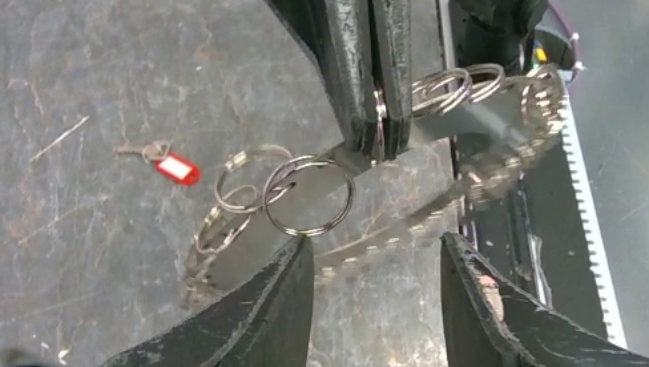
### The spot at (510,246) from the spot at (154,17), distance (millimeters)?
472

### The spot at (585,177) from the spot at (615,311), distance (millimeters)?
136

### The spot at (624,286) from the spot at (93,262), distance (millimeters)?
466

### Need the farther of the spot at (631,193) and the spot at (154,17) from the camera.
spot at (154,17)

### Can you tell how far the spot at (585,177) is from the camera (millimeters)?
540

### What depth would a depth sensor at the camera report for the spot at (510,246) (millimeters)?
507

